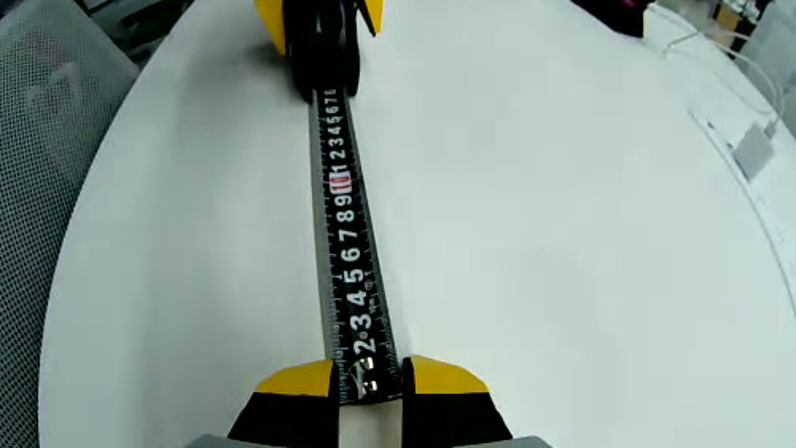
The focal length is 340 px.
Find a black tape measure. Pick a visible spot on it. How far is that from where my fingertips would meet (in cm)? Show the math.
Where the fingertips would meet: pixel (382, 347), depth ≈ 12.5 cm
Black tape measure: pixel (355, 313), depth ≈ 12.8 cm
Ahead = object depth − fingertip depth = 12.8 − 12.5 = 0.3 cm
Right of the fingertips ≈ -1.1 cm
Down from the fingertips ≈ -1.4 cm
Straight-line distance = √(ahead² + right² + down²) = √(0.3² + (-1.1)² + (-1.4)²) = 1.8 cm
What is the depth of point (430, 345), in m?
0.128
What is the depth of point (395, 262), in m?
0.154
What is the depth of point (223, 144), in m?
0.207
